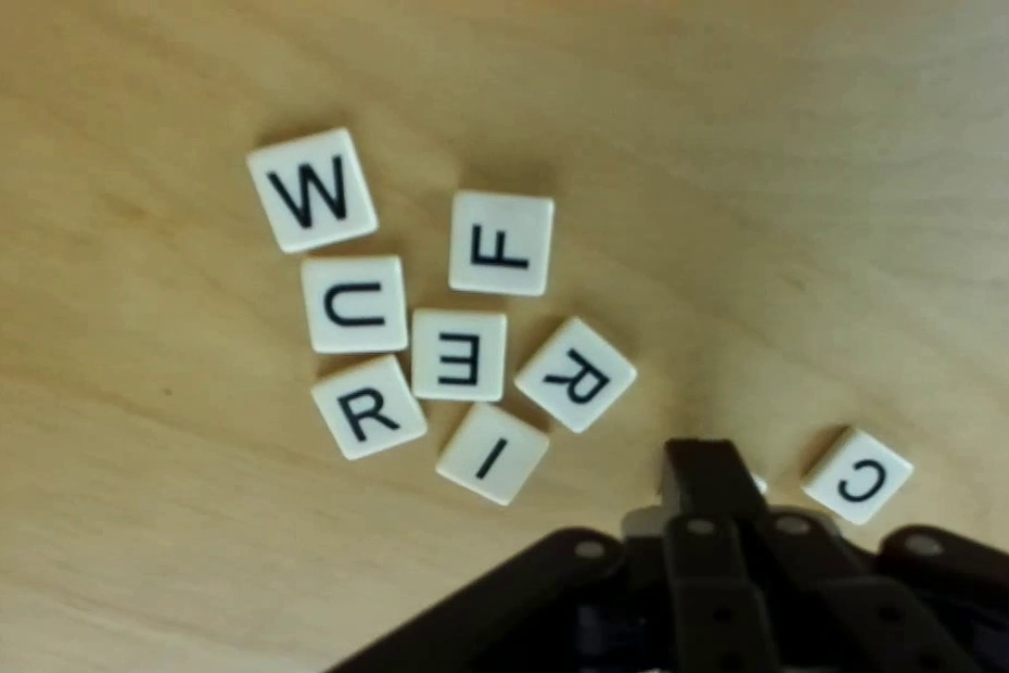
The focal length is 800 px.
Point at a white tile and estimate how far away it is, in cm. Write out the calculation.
Location: (308, 175)
Endpoints: (296, 138), (328, 243)
Size in pixels = √((328 − 296)² + (243 − 138)²) = 110 px
Real size ≈ 1.9 cm
Distance from the camera = focal length × real size / size in pixels = 800 × 1.9 / 110 = 13.8 cm
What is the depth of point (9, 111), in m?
0.14
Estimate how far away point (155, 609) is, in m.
0.18
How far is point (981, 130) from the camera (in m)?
0.15
